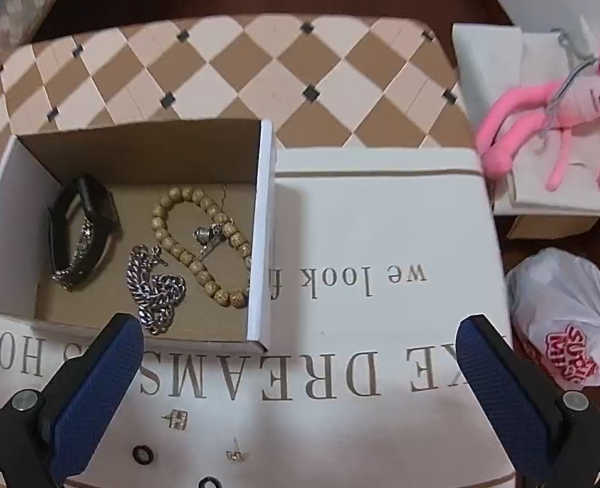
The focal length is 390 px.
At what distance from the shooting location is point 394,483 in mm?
201

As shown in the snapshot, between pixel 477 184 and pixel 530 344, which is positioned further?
pixel 530 344

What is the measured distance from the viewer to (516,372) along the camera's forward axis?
0.08m

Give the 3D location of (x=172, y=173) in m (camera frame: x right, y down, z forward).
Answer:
(-0.088, -0.047, 0.253)

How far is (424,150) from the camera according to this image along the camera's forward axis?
0.28 m

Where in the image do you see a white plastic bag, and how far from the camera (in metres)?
[571,315], 0.525 metres

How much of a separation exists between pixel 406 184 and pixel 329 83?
0.11 meters

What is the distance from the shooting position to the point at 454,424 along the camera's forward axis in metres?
0.21

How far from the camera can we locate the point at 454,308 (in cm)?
23.9

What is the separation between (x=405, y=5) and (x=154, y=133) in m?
1.11

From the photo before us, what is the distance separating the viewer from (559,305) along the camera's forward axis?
0.55m

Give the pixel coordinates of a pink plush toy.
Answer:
[571,108]

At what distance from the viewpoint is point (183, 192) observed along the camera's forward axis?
0.26 metres

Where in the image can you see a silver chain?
(153,284)

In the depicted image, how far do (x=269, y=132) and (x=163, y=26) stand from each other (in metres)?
0.24

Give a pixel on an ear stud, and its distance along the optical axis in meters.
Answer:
(234, 455), 0.207 meters

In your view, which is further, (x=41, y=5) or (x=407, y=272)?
(x=41, y=5)

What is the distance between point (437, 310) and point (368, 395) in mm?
71

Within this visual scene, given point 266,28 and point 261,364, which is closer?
point 261,364

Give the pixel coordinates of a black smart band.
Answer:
(81, 231)

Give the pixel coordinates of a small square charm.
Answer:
(177,419)

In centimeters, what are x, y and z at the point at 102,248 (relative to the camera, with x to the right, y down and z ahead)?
(-13.4, 0.5, 23.9)

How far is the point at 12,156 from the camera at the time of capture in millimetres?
200
